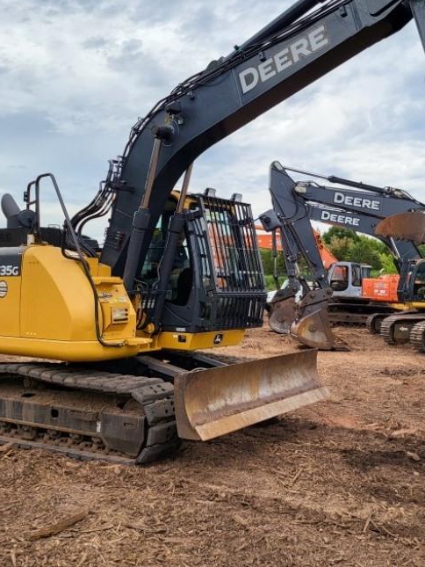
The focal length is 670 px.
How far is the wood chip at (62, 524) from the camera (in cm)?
408.6
